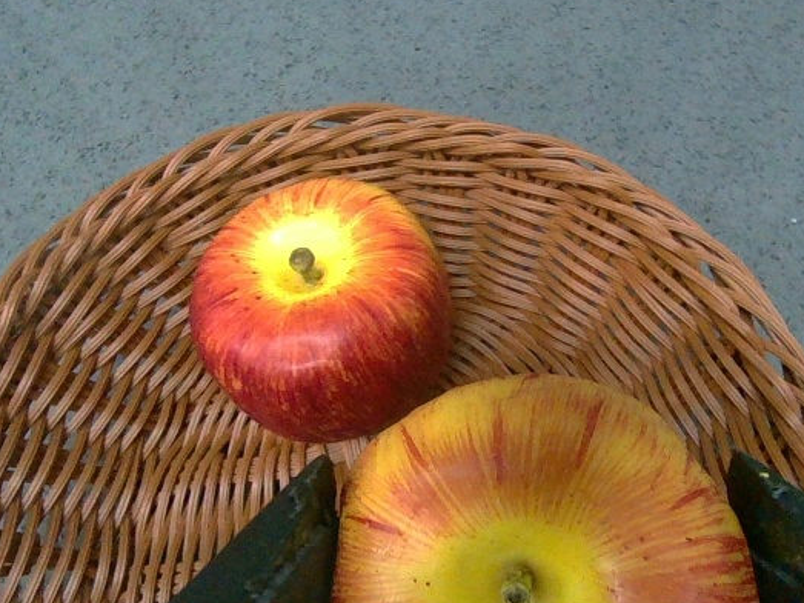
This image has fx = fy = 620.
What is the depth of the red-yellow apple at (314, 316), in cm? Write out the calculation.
Physical size ≈ 6.6 cm
Endpoints: (212, 375), (433, 248)
Apparent size = √((433 - 212)² + (375 - 248)²) = 255 px
Distance = focal length × physical size / apparent size = 620 × 6.6 / 255 = 16.0 cm
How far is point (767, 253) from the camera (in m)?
0.261
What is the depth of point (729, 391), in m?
0.176
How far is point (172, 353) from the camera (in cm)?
20.7
